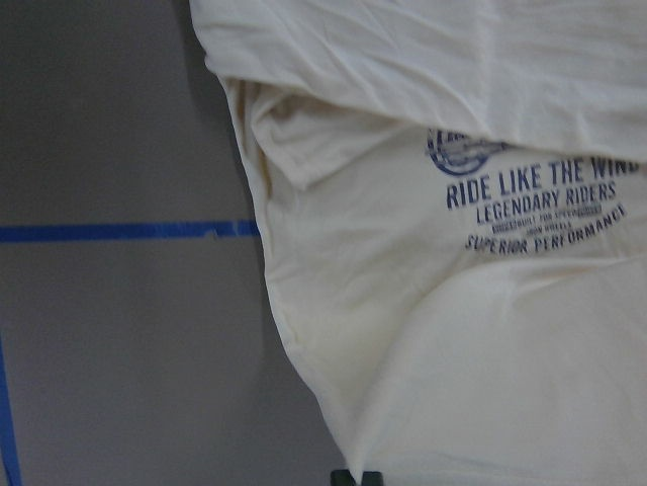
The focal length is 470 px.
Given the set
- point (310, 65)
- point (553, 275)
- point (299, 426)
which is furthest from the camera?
point (299, 426)

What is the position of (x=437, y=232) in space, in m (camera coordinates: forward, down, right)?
(0.312, -0.009, 0.075)

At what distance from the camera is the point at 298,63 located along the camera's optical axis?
274 mm

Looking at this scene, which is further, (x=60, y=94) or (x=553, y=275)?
(x=553, y=275)

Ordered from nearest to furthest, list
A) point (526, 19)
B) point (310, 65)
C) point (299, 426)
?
1. point (310, 65)
2. point (526, 19)
3. point (299, 426)

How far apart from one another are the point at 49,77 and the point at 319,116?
0.162 meters

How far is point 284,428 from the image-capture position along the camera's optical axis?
34.4 centimetres

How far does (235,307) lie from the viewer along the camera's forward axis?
0.322m

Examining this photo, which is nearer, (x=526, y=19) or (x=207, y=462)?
(x=526, y=19)

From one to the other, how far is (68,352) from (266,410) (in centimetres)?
13.9

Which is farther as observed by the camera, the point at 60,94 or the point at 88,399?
the point at 88,399

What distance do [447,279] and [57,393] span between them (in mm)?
269

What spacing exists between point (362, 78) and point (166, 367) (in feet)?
0.750

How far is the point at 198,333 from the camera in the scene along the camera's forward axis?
1.052 ft

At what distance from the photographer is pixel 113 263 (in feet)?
0.992

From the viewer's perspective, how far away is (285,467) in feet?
1.146

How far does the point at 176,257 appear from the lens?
0.308 metres

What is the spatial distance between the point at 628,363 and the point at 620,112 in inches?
6.85

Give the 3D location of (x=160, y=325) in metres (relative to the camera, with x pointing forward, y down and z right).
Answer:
(0.315, 0.053, -0.110)

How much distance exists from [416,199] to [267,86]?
0.116 metres

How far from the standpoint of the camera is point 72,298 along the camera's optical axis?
302 millimetres

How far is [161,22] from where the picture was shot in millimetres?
280

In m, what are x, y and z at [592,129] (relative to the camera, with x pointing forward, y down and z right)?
(0.314, -0.078, 0.180)
